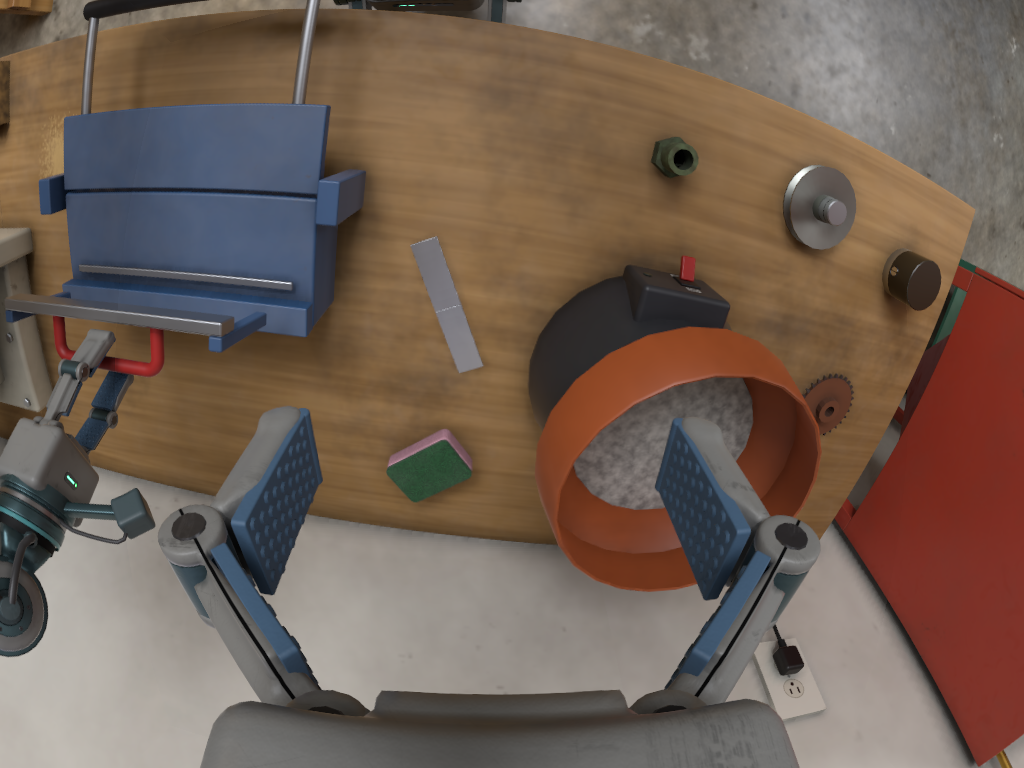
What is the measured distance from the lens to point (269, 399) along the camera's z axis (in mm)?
596

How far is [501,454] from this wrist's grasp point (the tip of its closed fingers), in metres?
0.52

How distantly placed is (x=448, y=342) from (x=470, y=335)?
1.04 inches

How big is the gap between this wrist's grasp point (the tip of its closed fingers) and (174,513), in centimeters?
8.1

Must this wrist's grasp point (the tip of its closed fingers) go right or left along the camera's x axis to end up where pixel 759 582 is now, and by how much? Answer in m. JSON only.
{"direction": "right", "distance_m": 0.052}

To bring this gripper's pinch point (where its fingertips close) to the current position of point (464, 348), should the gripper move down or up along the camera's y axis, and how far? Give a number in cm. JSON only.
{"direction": "up", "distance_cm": 5.8}

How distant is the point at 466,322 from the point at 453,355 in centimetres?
4.4

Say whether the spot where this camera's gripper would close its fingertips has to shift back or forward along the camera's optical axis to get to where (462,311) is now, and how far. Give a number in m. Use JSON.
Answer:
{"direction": "forward", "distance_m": 0.414}

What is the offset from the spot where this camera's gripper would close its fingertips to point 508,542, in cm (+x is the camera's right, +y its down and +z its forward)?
(0.0, 21.9, 59.4)

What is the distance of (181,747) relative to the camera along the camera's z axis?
1.142ft

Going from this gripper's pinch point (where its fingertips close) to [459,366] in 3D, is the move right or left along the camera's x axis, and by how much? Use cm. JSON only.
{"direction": "left", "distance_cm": 5.5}

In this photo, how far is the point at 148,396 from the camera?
23.04 inches

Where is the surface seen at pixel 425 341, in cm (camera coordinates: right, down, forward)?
(-9.8, -4.8, 56.8)

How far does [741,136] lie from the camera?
462 mm

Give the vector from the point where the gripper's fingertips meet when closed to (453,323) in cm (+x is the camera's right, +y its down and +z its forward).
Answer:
(-5.9, -8.5, 42.0)

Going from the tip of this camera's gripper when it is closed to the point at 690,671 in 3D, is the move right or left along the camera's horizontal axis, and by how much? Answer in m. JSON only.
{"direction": "right", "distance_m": 0.035}

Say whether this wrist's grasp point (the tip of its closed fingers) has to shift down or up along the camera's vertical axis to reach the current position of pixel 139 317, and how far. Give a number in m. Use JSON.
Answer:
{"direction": "up", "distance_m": 0.069}

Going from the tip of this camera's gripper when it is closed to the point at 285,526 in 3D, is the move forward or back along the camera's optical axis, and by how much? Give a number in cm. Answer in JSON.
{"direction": "back", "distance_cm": 2.6}

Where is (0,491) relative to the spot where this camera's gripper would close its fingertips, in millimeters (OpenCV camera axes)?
(-350, 57, 81)

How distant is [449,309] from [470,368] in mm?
76
